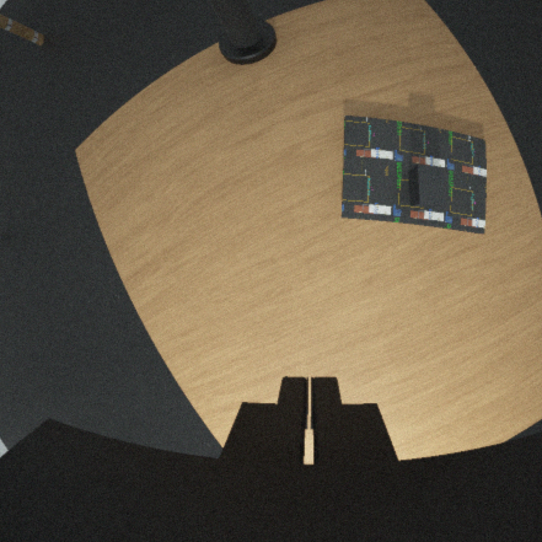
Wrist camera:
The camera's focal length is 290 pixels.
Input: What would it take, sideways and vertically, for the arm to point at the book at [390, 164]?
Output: Right by 0.11 metres, up by 0.18 metres.
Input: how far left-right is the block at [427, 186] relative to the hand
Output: Right by 0.14 metres.
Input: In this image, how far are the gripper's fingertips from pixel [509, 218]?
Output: Approximately 0.44 metres.
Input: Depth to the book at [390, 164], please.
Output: Approximately 0.34 metres.
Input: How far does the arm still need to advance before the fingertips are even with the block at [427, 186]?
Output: Approximately 0.22 metres.
